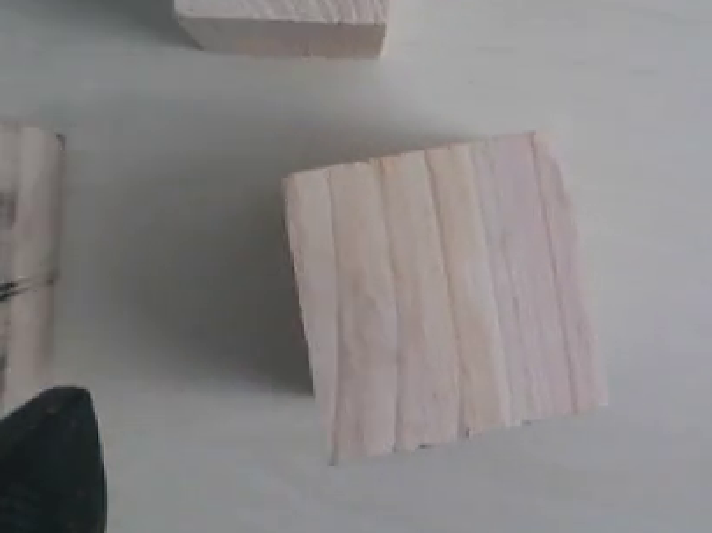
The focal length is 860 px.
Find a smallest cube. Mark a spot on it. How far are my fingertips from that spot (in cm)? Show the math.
Where the fingertips would meet: pixel (412, 443), depth ≈ 12.0 cm
Smallest cube: pixel (442, 273), depth ≈ 17.9 cm
Ahead = object depth - fingertip depth = 17.9 - 12.0 = 5.9 cm
Right of the fingertips ≈ 0.7 cm
Down from the fingertips ≈ -1.9 cm
Straight-line distance = √(ahead² + right² + down²) = √(5.9² + 0.7² + (-1.9)²) = 6.2 cm
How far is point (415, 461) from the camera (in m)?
0.240
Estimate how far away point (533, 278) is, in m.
0.180
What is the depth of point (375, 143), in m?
0.241
